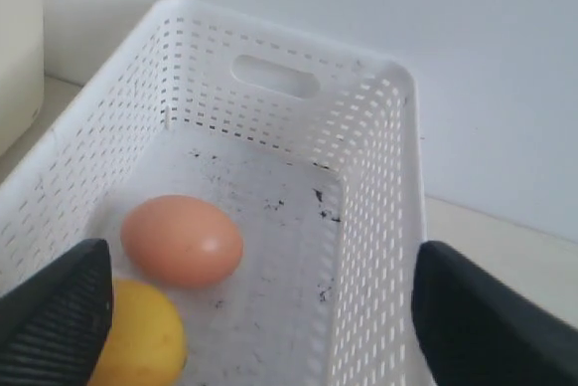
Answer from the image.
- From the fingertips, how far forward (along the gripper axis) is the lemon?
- 3.1cm
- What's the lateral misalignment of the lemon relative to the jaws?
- Left 4.0cm
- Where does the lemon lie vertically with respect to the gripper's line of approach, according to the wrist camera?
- Down 5.7cm
